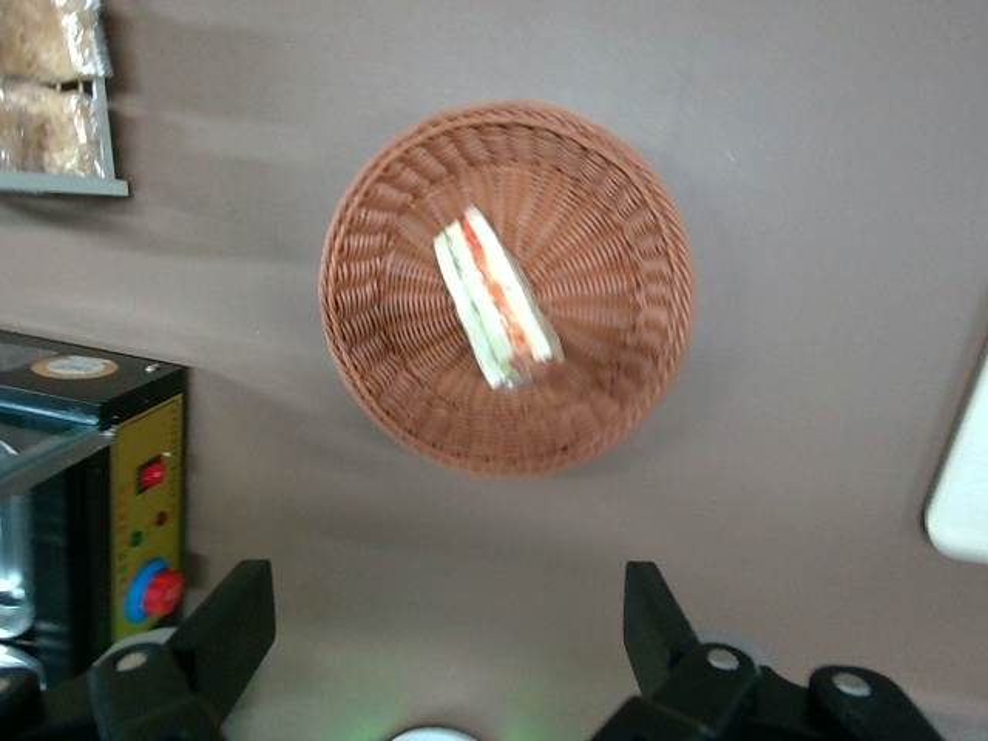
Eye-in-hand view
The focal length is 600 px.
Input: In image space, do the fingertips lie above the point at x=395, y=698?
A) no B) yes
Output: B)
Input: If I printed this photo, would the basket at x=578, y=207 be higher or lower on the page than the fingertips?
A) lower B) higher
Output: B)
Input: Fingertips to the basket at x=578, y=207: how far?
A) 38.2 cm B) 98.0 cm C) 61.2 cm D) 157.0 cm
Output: A)
